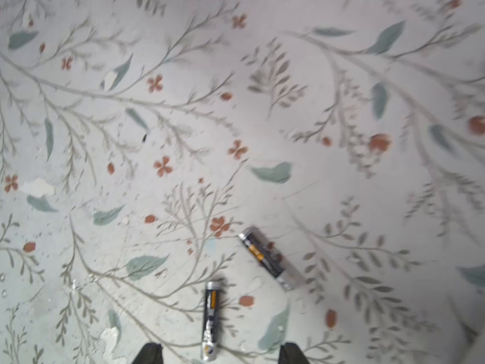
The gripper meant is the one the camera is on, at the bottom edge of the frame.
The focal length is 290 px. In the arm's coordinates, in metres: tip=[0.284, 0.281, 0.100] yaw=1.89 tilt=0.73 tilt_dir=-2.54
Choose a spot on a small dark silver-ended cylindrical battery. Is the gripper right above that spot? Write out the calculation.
Small dark silver-ended cylindrical battery: at (216, 283)
Going straight down, the gripper lands at: (250, 317)
Error right in the image ≈ -0.021 m
Error up in the image ≈ 0.017 m
Image right, in the arm's axes = (cos(yaw), sin(yaw)) = (cos(1.89), sin(1.89)) = (-0.314, 0.949)
Image up, in the arm's axes = (-sin(yaw), cos(yaw)) = (-0.949, -0.314)
Move = error right × image right + error up × image up = -0.021 × (-0.314, 0.949) + 0.017 × (-0.949, -0.314) = (-0.010, -0.025) m
Goal = tip + move = (0.284, 0.281) + (-0.010, -0.025) = (0.274, 0.256) m
Length of the move = √((-0.010)² + (-0.025)²) = 0.027 m
Lined up (within 0.02 m)? 0.027 ≥ 0.02, so no
